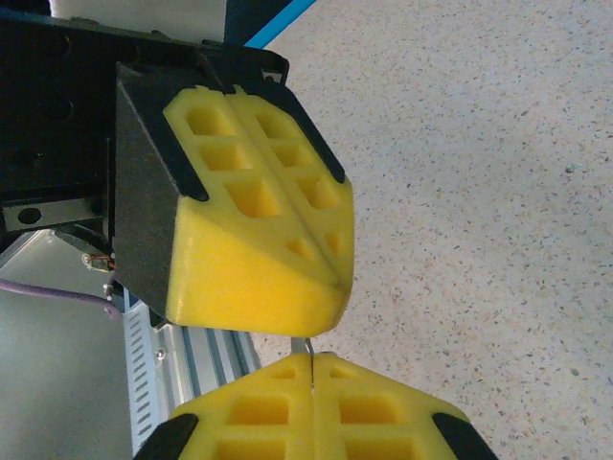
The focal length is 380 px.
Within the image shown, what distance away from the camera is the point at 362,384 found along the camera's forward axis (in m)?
0.074

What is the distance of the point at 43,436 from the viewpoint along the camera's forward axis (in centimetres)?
43.3

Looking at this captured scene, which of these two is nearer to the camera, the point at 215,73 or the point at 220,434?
the point at 220,434

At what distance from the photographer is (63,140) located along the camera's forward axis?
3.95 inches

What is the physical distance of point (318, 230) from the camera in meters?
0.088

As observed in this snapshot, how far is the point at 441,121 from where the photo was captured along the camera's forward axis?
337 mm

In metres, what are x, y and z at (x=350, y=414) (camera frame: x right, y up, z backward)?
(0.008, -0.035, -0.073)

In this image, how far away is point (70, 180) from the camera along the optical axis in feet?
0.359

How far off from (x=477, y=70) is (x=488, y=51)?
0.024m

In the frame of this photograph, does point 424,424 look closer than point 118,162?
Yes

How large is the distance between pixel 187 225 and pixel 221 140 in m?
0.025

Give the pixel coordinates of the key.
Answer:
(307,347)

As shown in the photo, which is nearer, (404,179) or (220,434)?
(220,434)

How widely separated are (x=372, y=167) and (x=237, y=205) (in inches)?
11.30

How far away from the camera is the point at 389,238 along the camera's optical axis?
31.1 cm

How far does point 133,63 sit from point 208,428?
0.090 metres

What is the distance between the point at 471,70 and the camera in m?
0.345

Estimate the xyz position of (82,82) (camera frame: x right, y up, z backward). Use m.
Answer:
(-0.057, 0.038, -0.094)
